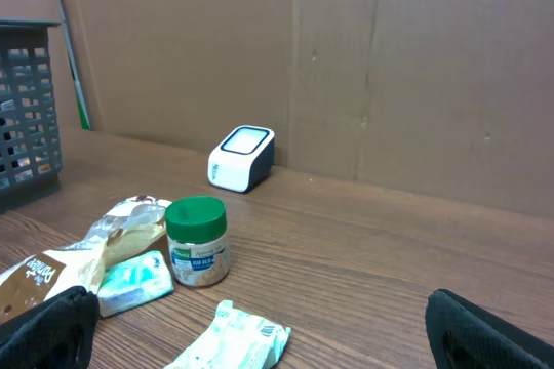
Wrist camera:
Input: How far away from the fingertips is the jar in mm?
Output: ~258 millimetres.
